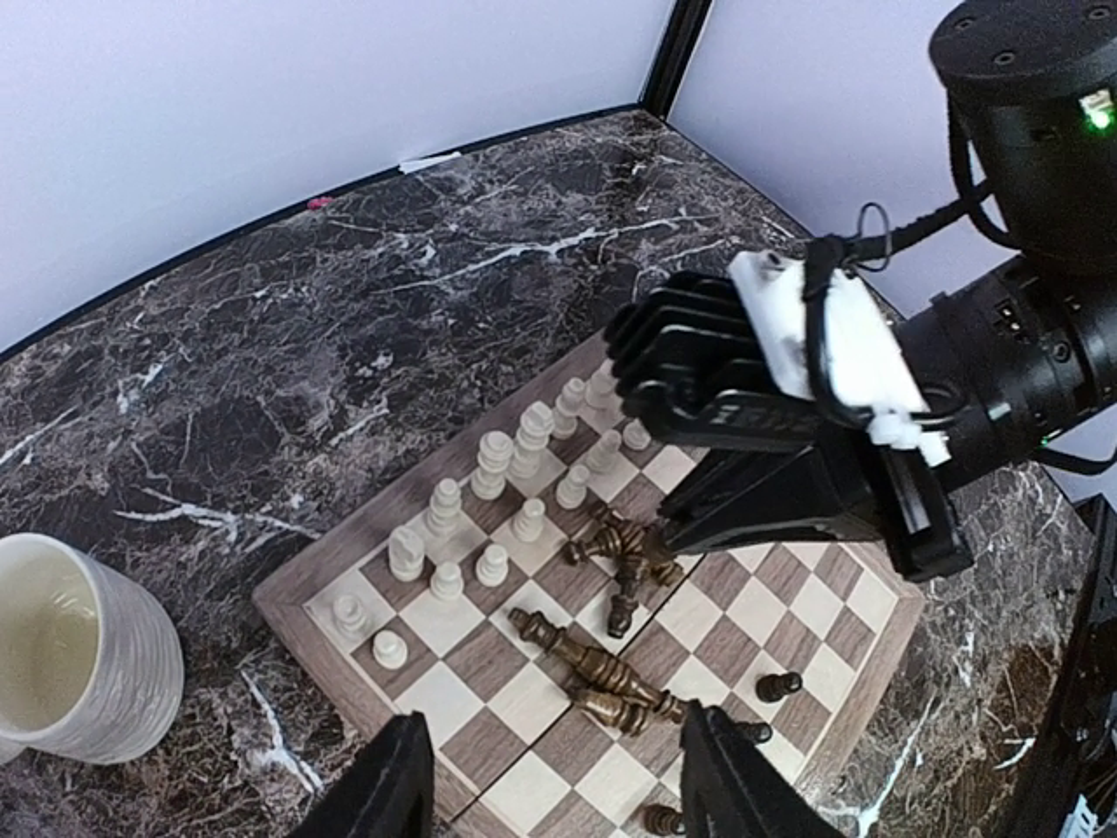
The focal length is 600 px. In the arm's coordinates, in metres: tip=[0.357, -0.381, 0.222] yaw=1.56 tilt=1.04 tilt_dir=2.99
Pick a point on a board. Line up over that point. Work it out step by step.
Board: pixel (526, 767)
Going straight down, the gripper lands at: (469, 766)
Offset right in the picture ≈ 0.026 m
Offset up in the picture ≈ 0.000 m
Picture right, in the arm's axes = (cos(yaw), sin(yaw)) = (cos(1.56), sin(1.56)) = (0.011, 1.000)
Picture up, in the arm's axes = (-sin(yaw), cos(yaw)) = (-1.000, 0.011)
Move = offset right * picture right + offset up * picture up = 0.026 * (0.011, 1.000) + 0.000 * (-1.000, 0.011) = (0.000, 0.026) m
Goal = tip + move = (0.357, -0.381) + (0.000, 0.026) = (0.357, -0.355) m
Distance to move = sqrt(0.000^2 + 0.026^2) = 0.026 m
Lined up before the move (within 0.02 m)? 0.026 >= 0.02, so no
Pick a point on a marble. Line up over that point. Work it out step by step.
Marble: pixel (203, 423)
Going straight down, the gripper lands at: (469, 766)
Offset right in the picture ≈ -0.172 m
Offset up in the picture ≈ 0.179 m
Picture right, in the arm's axes = (cos(yaw), sin(yaw)) = (cos(1.56), sin(1.56)) = (0.011, 1.000)
Picture up, in the arm's axes = (-sin(yaw), cos(yaw)) = (-1.000, 0.011)
Move = offset right * picture right + offset up * picture up = -0.172 * (0.011, 1.000) + 0.179 * (-1.000, 0.011) = (-0.181, -0.170) m
Goal = tip + move = (0.357, -0.381) + (-0.181, -0.170) = (0.176, -0.551) m
Distance to move = sqrt((-0.181)^2 + (-0.170)^2) = 0.248 m
Lined up before the move (within 0.02 m)? 0.248 >= 0.02, so no
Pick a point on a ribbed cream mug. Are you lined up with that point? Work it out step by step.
Ribbed cream mug: pixel (82, 629)
Going straight down, the gripper lands at: (469, 766)
Offset right in the picture ≈ -0.207 m
Offset up in the picture ≈ 0.039 m
Picture right, in the arm's axes = (cos(yaw), sin(yaw)) = (cos(1.56), sin(1.56)) = (0.011, 1.000)
Picture up, in the arm's axes = (-sin(yaw), cos(yaw)) = (-1.000, 0.011)
Move = offset right * picture right + offset up * picture up = -0.207 * (0.011, 1.000) + 0.039 * (-1.000, 0.011) = (-0.041, -0.207) m
Goal = tip + move = (0.357, -0.381) + (-0.041, -0.207) = (0.316, -0.588) m
Distance to move = sqrt((-0.041)^2 + (-0.207)^2) = 0.211 m
Lined up (within 0.02 m)? 0.211 >= 0.02, so no
